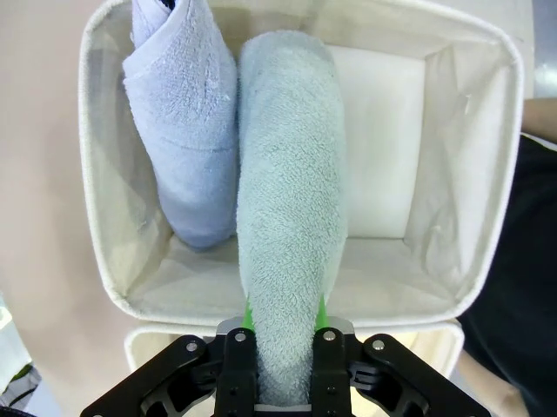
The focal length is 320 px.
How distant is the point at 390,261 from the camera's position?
296 millimetres

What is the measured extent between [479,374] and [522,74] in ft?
1.391

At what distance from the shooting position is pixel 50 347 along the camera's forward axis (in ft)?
1.325

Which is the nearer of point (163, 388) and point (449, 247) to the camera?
point (163, 388)

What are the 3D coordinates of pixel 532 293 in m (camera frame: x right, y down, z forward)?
(0.261, 0.081, 0.245)

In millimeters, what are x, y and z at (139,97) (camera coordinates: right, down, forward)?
(-69, -58, 138)

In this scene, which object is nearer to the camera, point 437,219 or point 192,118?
point 192,118

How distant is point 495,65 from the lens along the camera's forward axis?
6.59 inches

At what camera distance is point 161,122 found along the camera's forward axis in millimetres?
153

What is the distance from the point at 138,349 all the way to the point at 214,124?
0.186 metres

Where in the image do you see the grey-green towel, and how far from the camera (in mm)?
[291,217], 125 mm

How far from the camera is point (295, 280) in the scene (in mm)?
114

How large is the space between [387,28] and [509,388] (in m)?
0.473

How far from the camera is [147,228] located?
0.859 ft

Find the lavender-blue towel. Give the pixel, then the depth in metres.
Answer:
(188, 148), 0.179 metres

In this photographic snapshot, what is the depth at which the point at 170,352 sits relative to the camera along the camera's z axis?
0.095 metres

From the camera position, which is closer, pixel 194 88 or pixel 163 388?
pixel 163 388

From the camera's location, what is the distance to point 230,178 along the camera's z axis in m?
0.230

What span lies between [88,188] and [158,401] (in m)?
0.142
